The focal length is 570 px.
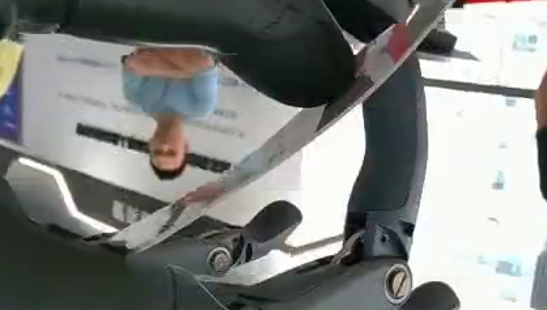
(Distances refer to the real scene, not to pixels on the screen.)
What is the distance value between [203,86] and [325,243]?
1344mm

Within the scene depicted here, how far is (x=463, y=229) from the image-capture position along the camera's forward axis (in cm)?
372.6

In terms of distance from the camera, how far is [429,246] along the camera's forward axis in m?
3.915

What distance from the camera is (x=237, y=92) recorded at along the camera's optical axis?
3599mm

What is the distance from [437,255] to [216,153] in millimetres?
1681

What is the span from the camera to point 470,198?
3.683 metres

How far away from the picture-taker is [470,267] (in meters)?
3.712

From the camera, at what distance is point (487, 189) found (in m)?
3.601

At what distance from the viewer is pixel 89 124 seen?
4760 mm

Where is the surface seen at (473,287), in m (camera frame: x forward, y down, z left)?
(3.708, 0.904, -1.359)

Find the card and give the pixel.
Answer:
(309, 130)

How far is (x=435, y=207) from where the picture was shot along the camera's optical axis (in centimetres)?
386.6

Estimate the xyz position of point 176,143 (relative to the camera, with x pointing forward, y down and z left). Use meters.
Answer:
(2.882, -0.058, 0.466)

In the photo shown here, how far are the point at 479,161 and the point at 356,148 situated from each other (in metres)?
0.832
